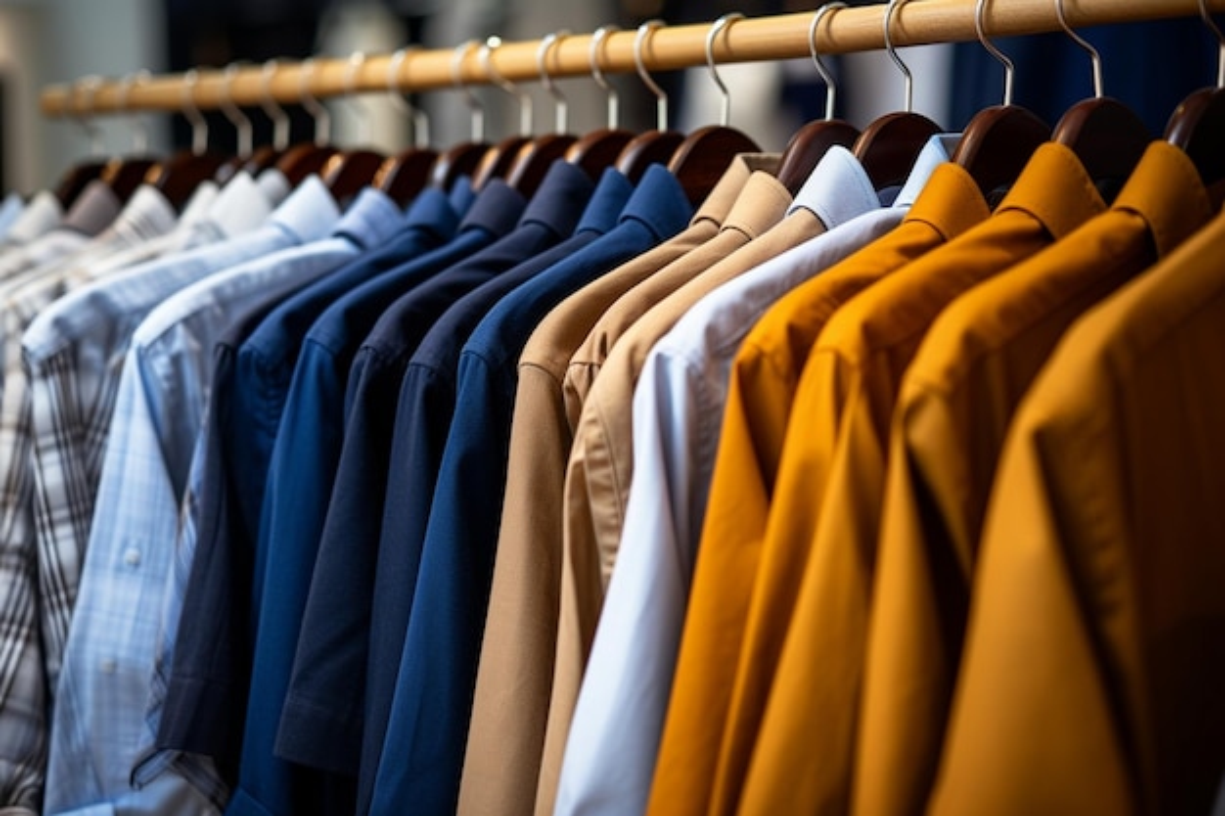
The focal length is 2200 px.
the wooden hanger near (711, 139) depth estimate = 159cm
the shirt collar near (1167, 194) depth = 127cm
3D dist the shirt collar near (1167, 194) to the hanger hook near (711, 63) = 43cm
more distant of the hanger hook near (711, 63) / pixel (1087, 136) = the hanger hook near (711, 63)
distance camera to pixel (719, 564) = 122cm
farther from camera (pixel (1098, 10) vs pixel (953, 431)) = pixel (1098, 10)
